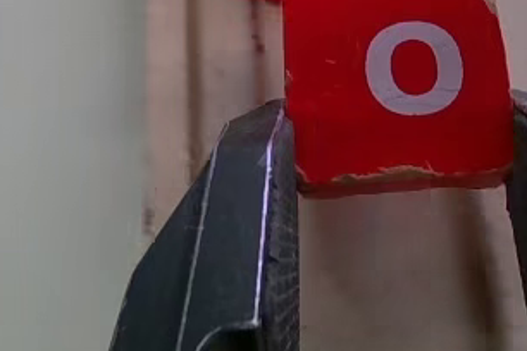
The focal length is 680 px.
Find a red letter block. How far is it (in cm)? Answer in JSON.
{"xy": [398, 98], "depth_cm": 9.2}
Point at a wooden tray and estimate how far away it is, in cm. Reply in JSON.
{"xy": [414, 319], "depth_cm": 9.8}
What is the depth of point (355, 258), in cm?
10.2
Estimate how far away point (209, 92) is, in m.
0.111
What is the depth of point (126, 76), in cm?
11.4
